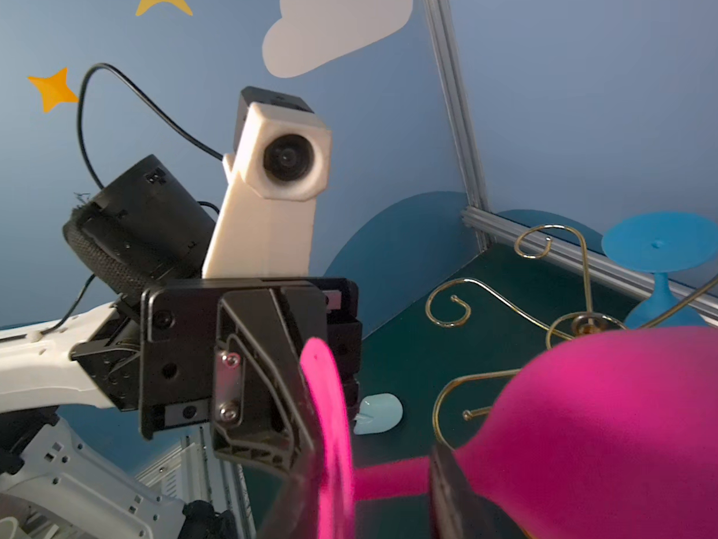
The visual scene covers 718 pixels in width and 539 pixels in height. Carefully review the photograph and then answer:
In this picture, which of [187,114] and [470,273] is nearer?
[187,114]

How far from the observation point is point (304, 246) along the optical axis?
0.188m

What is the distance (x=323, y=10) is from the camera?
0.669 metres

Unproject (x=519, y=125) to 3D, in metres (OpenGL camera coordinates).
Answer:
(0.308, 0.260, -0.726)

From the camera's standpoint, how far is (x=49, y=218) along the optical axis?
61.7 centimetres

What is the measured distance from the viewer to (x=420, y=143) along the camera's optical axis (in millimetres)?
846

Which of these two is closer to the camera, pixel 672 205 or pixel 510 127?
pixel 672 205

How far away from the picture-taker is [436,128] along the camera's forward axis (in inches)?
33.44

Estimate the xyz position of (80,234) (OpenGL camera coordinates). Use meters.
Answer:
(-0.156, 0.019, -0.221)

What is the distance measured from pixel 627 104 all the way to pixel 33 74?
84.4cm

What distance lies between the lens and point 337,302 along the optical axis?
200 millimetres

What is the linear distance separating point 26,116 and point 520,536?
846 millimetres

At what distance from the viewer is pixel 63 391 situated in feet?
1.009

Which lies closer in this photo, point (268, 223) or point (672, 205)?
point (268, 223)

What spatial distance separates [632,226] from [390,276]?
24.46 inches

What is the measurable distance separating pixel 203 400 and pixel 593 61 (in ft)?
2.114

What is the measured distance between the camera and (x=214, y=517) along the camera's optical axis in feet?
1.767
